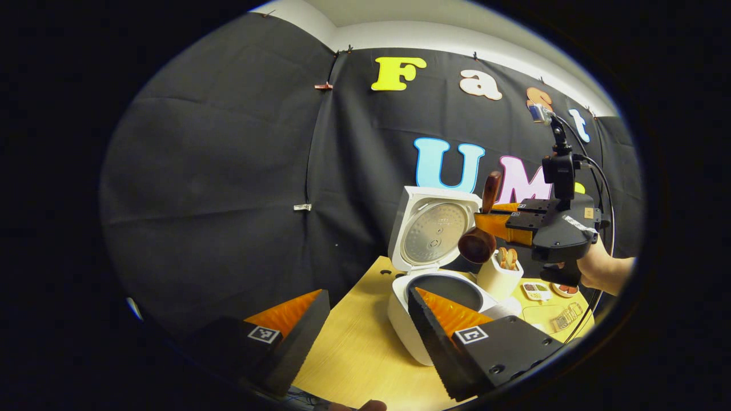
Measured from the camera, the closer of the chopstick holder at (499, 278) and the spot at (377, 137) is the chopstick holder at (499, 278).
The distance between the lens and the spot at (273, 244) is 73.8 centimeters.
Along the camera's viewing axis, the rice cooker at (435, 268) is 49.9 centimeters out.
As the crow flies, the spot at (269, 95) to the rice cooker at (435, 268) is 96.2 centimeters.
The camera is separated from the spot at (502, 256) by 49.5 centimeters.
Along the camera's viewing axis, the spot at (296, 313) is 9.7 centimeters out.
